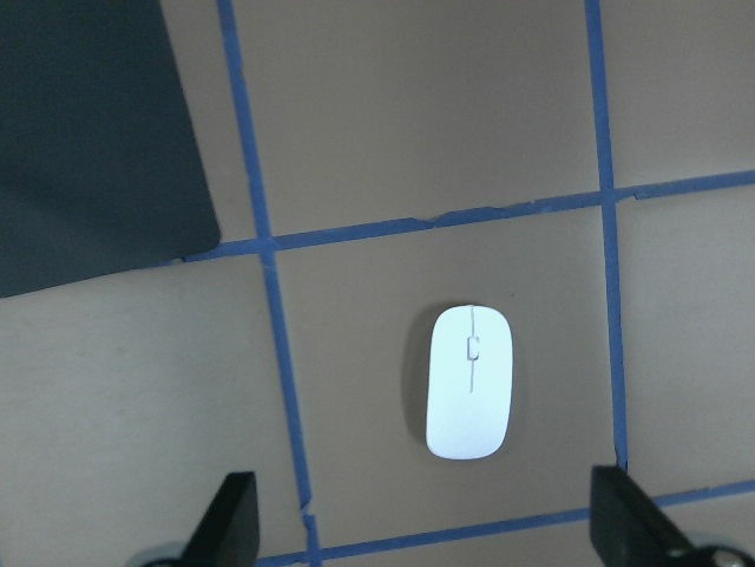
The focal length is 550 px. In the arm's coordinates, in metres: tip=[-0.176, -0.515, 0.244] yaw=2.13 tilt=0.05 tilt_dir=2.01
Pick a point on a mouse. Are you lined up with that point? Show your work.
Mouse: pixel (470, 343)
Spot straight below the gripper: (381, 327)
Error right in the picture ≈ 0.060 m
Error up in the picture ≈ -0.010 m
Picture right, in the arm's axes = (cos(yaw), sin(yaw)) = (cos(2.13), sin(2.13)) = (-0.531, 0.848)
Picture up, in the arm's axes = (-sin(yaw), cos(yaw)) = (-0.848, -0.531)
Move = error right · picture right + error up · picture up = 0.060 · (-0.531, 0.848) + (-0.010) · (-0.848, -0.531) = (-0.023, 0.056) m
New position = tip + move = (-0.176, -0.515) + (-0.023, 0.056) = (-0.199, -0.459) m
Length of the move = √((-0.023)² + 0.056²) = 0.061 m
Lined up (within 0.02 m)? 0.061 ≥ 0.02, so no
